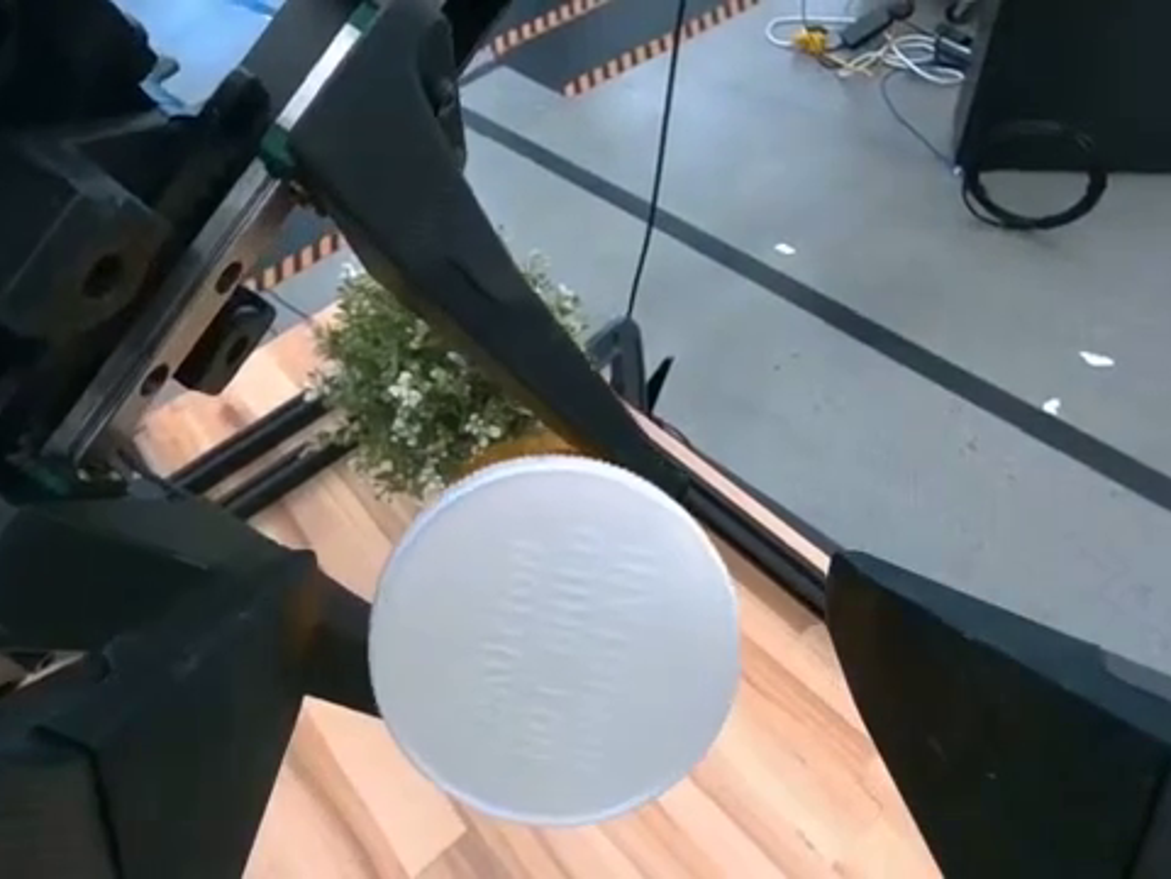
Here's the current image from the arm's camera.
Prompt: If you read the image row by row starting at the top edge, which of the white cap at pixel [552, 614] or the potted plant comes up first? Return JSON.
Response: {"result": "the potted plant"}

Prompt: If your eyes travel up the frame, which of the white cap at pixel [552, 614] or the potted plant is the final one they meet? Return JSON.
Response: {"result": "the potted plant"}

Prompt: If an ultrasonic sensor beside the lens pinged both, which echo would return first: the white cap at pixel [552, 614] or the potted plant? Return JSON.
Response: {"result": "the white cap"}

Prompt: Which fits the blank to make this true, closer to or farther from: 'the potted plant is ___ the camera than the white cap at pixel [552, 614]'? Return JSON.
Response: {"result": "farther from"}

